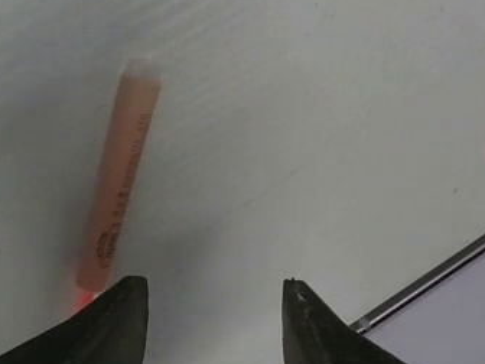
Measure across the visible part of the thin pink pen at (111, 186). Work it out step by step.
True span ≈ 1.1 cm
Endpoints: (96, 182), (130, 191)
Apparent span = √((130 - 96)² + (191 - 182)²) = 35 px
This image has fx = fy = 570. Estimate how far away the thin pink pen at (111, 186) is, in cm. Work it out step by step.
Depth = focal length × true span / apparent span = 570 × 1.1 / 35 = 17.9 cm
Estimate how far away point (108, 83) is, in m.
0.178
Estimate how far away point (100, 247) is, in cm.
20.0
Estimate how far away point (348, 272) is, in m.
0.256
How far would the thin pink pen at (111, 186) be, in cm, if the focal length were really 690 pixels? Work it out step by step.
Depth = focal length × true span / apparent span = 690 × 1.1 / 35 = 21.7 cm
